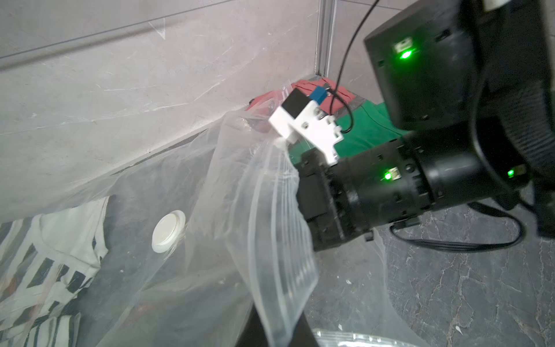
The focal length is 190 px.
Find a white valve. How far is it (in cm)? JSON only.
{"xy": [168, 230], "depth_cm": 32.1}
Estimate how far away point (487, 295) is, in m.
0.25
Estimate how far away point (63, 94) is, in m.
0.35
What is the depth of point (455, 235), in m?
0.30
